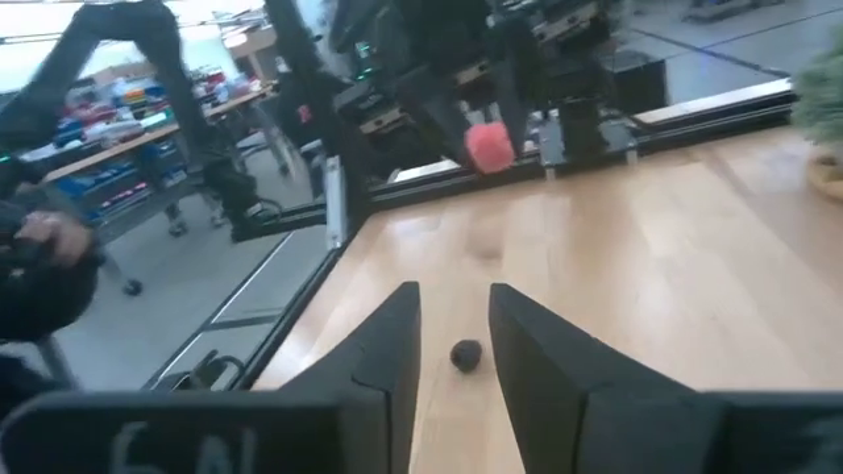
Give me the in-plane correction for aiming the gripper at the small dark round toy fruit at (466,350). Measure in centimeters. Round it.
3 cm right, then 15 cm down
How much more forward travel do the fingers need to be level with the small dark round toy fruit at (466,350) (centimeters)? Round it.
roughly 18 cm
